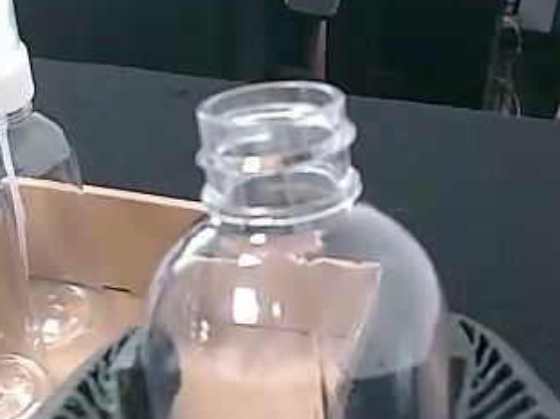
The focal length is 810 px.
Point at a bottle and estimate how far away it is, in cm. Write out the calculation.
Pixel: (301, 324)
Opposite edges: (148, 361), (447, 361)
Apparent size = 447 - 148 = 299 px
Actual size ≈ 4.2 cm
Distance = focal length * actual size / apparent size = 810 * 4.2 / 299 = 11.4 cm
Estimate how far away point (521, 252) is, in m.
0.379
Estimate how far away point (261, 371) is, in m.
0.109
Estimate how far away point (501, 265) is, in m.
0.372
